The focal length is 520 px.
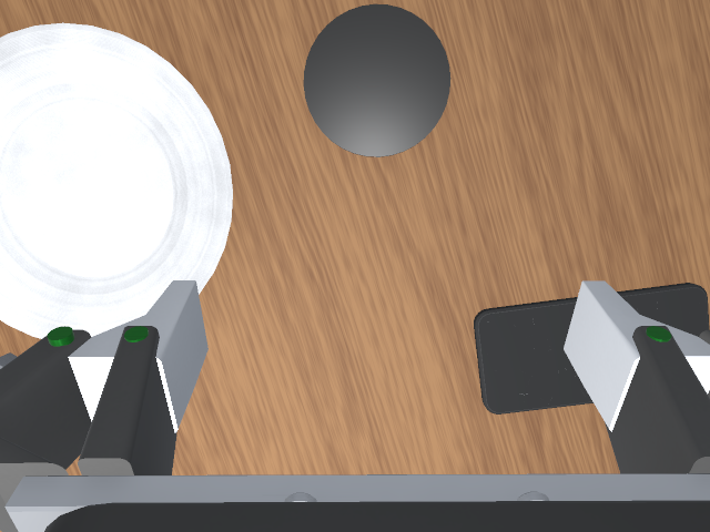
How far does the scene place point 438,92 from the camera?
0.31 meters

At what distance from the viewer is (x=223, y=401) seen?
1.129 ft

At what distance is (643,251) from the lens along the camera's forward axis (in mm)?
322

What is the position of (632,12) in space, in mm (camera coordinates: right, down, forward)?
(162, -148, 303)

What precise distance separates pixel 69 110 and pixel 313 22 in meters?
0.16

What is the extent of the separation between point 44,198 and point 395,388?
253 mm

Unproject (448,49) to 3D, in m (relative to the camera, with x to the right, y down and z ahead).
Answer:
(0.056, -0.129, 0.309)

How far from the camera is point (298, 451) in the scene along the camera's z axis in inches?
13.68

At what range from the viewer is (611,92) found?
0.31 meters

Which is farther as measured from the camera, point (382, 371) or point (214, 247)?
point (382, 371)

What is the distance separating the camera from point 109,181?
322 mm

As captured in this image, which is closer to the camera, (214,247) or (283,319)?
(214,247)

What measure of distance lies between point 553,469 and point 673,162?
20.9cm

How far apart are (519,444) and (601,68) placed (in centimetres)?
24.1

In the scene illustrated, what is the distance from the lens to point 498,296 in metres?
0.33

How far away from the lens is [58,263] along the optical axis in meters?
0.33
